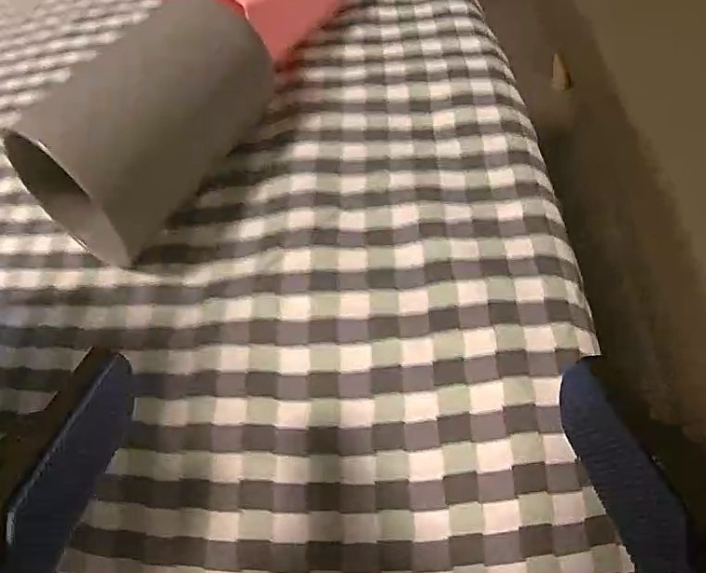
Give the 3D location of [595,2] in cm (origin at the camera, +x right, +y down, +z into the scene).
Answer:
(32.4, -36.3, 64.0)

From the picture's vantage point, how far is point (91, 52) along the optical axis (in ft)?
1.028

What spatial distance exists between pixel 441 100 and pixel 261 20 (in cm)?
9.0

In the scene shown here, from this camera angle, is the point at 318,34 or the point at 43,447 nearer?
the point at 43,447

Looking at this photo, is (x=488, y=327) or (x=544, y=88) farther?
(x=544, y=88)

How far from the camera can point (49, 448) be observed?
79 millimetres

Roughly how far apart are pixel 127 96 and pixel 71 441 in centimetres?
13.7

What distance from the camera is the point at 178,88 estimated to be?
0.192 m

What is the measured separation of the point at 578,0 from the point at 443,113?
22.15 inches

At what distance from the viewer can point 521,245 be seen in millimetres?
203

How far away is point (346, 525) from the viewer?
0.520 feet

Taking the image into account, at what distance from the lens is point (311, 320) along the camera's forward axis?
196 millimetres

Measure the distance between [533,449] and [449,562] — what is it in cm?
4.1

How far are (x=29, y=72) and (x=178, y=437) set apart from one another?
0.274 metres

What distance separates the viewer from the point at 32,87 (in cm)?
30.1

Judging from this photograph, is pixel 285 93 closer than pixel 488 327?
No

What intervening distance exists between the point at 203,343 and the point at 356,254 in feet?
0.208

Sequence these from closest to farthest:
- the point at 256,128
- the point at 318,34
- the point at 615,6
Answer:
1. the point at 256,128
2. the point at 318,34
3. the point at 615,6

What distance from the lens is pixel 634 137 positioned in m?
0.533

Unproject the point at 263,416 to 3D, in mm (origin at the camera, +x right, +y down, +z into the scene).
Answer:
(-28, 42, 179)

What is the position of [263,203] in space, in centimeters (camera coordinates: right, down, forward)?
(-3.6, -3.3, 22.7)

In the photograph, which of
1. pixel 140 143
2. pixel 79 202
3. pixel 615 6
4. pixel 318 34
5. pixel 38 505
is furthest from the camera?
pixel 615 6

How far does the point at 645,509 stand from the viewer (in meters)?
0.077
